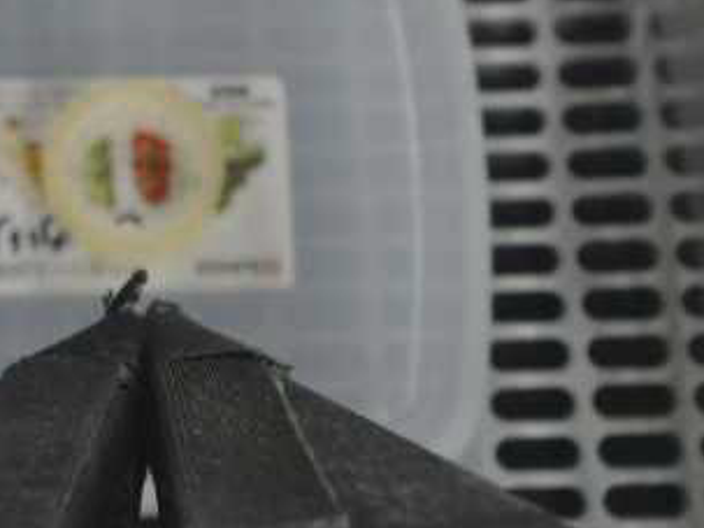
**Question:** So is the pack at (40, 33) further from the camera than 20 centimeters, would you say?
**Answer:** yep

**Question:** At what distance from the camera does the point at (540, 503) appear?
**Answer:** Roughly 42.7 centimeters.

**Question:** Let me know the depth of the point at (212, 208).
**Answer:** 35.2 centimeters or so.

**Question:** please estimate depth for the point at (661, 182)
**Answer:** That's 44.9 centimeters.

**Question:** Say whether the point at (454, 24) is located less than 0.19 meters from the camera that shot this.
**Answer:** nope

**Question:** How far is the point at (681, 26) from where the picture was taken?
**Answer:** The point at (681, 26) sits about 45.3 centimeters away.

